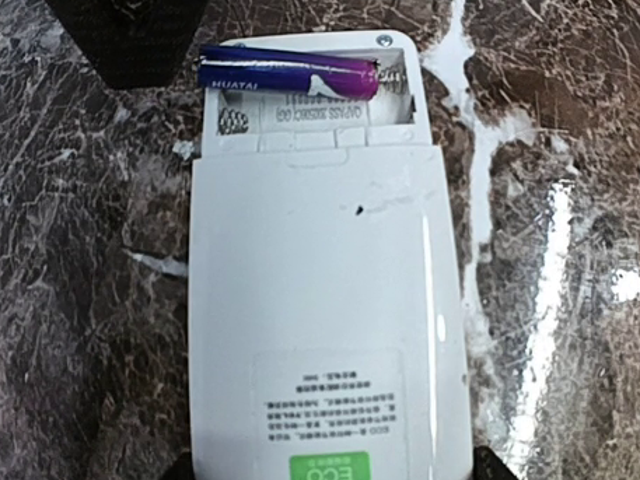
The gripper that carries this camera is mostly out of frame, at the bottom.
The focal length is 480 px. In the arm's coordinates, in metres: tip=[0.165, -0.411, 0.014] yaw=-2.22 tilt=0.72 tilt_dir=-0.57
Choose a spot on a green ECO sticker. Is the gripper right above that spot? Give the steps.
Green ECO sticker: at (334, 470)
Where the gripper would land: (338, 476)
Gap right in the picture: about 0.000 m
Gap up in the picture: about 0.005 m
Picture right, in the arm's axes = (cos(yaw), sin(yaw)) = (cos(-2.22), sin(-2.22)) = (-0.605, -0.797)
Picture up, in the arm's axes = (-sin(yaw), cos(yaw)) = (0.797, -0.605)
Move = gap right * picture right + gap up * picture up = 0.000 * (-0.605, -0.797) + 0.005 * (0.797, -0.605) = (0.004, -0.003) m
New position = tip + move = (0.165, -0.411) + (0.004, -0.003) = (0.169, -0.414) m
Distance to move = sqrt(0.004^2 + (-0.003)^2) = 0.005 m
Lined up (within 0.02 m)? 0.005 < 0.02, so yes
